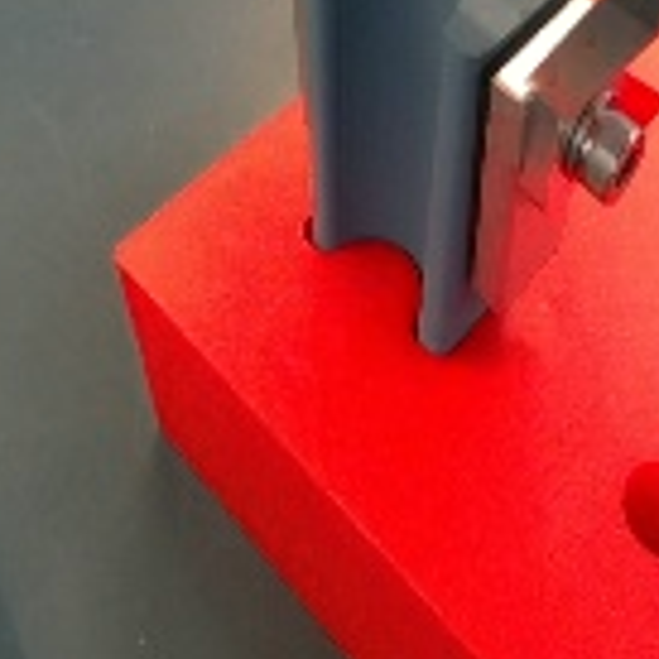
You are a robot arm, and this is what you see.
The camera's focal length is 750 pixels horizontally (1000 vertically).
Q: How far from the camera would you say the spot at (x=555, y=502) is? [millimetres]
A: 131mm
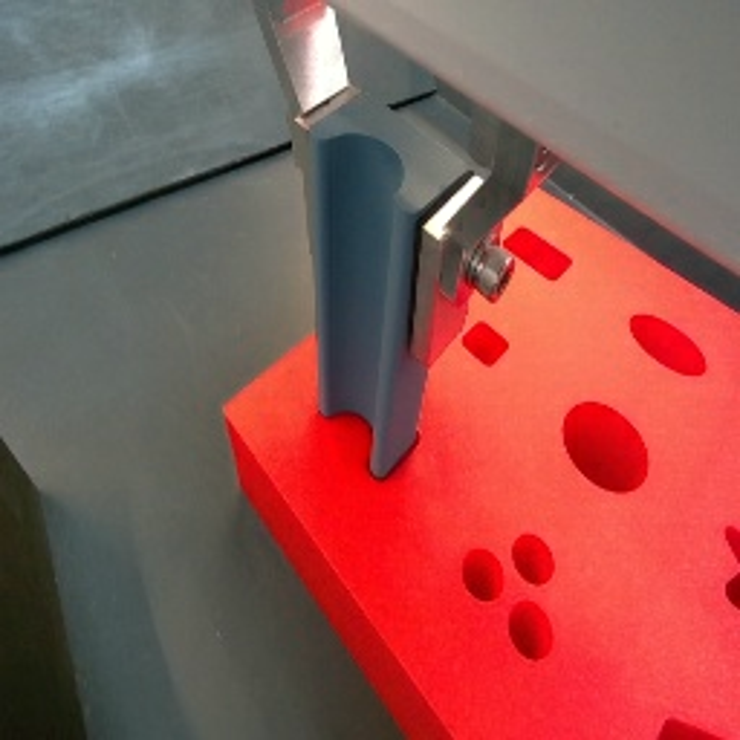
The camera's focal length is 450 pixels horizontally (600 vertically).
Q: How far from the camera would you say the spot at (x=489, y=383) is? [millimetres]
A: 207mm
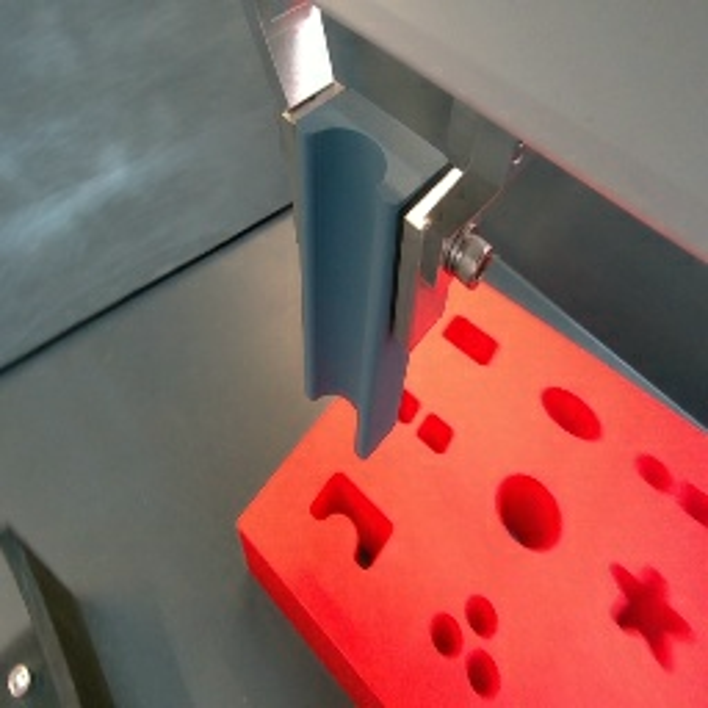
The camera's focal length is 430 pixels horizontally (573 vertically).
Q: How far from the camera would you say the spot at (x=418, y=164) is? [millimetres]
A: 114mm
